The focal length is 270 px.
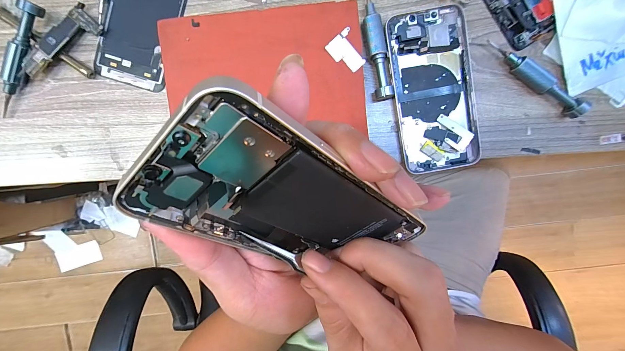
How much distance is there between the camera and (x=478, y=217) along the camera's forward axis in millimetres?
436

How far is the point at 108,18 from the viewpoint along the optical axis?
0.250m

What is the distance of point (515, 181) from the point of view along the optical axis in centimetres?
110.5

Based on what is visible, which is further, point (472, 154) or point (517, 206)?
point (517, 206)

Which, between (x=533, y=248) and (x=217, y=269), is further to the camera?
(x=533, y=248)

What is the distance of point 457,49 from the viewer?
0.249 meters

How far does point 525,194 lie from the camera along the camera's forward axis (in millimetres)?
1089

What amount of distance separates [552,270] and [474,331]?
47.59 inches

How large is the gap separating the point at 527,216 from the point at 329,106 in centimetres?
124.9

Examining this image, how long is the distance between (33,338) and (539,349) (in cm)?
163.1

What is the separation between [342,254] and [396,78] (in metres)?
0.181

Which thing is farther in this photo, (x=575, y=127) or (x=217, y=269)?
(x=575, y=127)

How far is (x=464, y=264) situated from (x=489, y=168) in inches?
6.44

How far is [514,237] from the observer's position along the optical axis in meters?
1.109

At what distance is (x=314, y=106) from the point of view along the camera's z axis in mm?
218

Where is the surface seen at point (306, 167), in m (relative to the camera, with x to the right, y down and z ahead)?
(-0.002, -0.003, 0.105)

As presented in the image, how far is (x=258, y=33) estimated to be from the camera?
0.703 ft

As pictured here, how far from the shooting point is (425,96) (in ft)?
0.830

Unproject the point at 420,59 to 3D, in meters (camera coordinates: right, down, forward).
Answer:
(0.101, -0.109, 0.252)

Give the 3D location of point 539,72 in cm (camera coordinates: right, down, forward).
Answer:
(20.1, -9.1, 23.9)

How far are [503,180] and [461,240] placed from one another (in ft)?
0.447

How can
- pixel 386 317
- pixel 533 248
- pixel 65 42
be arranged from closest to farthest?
1. pixel 386 317
2. pixel 65 42
3. pixel 533 248

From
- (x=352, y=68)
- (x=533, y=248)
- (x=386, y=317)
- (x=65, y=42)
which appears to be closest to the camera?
(x=386, y=317)
